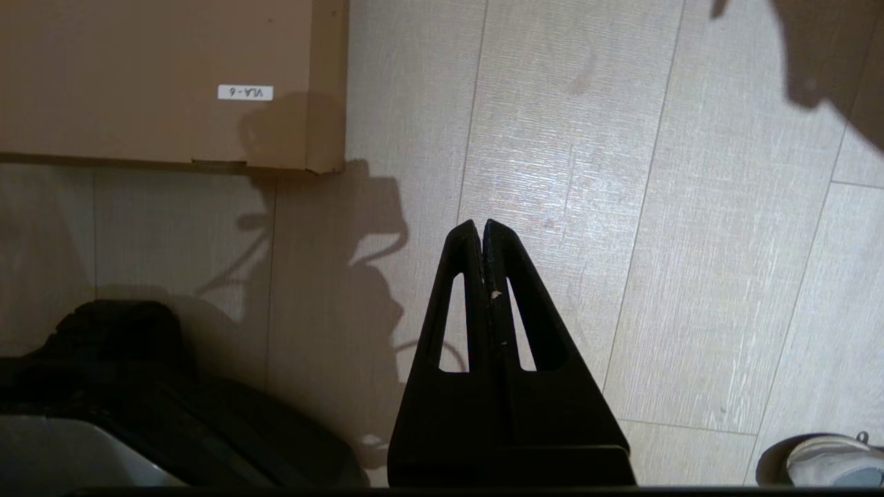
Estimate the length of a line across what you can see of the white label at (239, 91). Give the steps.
Actual size ≈ 4.1 cm
Edge pixels: (217, 91), (272, 93)
Size in the image = √((272 - 217)² + (93 - 91)²) = 55 px
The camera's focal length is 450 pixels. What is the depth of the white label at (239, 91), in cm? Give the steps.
Depth = focal length · actual size / size in the image = 450 · 4.1 / 55 = 33.5 cm
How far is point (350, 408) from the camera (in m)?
0.54
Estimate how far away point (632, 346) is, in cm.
52.4
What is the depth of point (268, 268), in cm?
50.3
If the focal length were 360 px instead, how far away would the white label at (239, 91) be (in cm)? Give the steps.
Depth = focal length · actual size / size in the image = 360 · 4.1 / 55 = 26.8 cm
